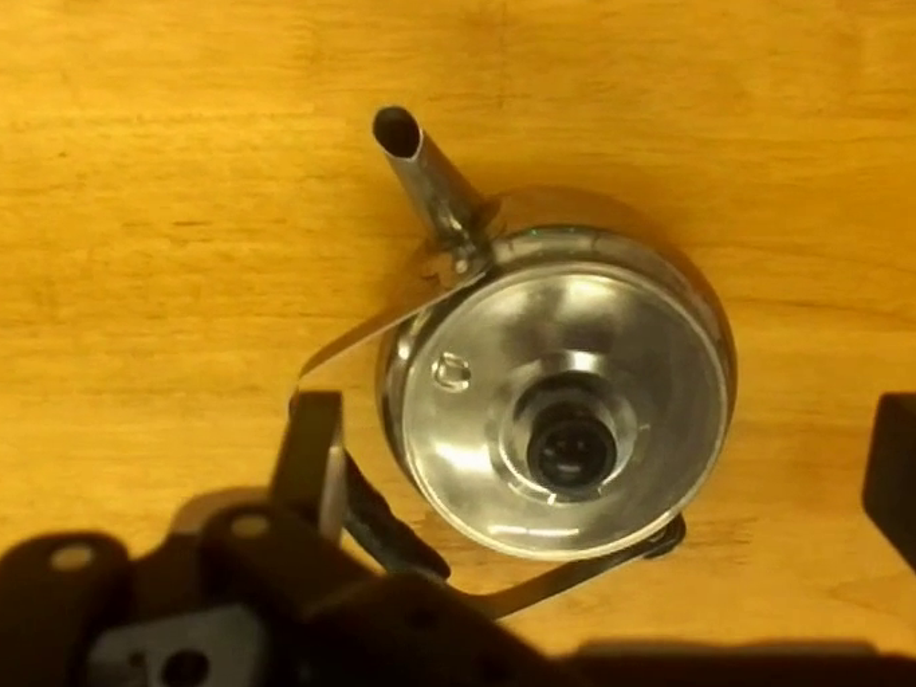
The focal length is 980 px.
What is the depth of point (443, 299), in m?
0.269
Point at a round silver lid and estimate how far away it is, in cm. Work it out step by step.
Position in the image: (562, 405)
Edges: (408, 363), (718, 452)
Apparent size = √((718 - 408)² + (452 - 363)²) = 323 px
Actual size ≈ 9.2 cm
Distance = focal length × actual size / apparent size = 980 × 9.2 / 323 = 27.9 cm
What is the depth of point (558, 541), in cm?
29.2
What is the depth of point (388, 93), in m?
0.328
